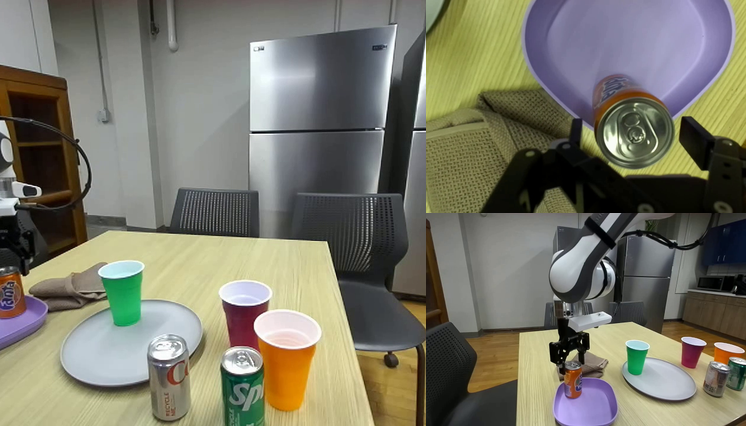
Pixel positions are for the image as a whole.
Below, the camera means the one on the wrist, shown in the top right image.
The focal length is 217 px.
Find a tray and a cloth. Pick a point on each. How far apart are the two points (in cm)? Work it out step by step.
Tray: at (628, 35), depth ≈ 23.9 cm
Cloth: at (459, 159), depth ≈ 24.6 cm
Offset in the image plane ≈ 23.5 cm
Depth offset = 24.6 − 23.9 = 0.7 cm
Total distance = √(offset in the image plane² + depth offset²) = √(23.5² + 0.7²) = 23.5 cm
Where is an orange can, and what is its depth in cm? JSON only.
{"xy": [634, 124], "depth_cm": 15.7}
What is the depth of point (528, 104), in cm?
24.1
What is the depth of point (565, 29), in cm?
23.2
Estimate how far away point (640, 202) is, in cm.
7.4
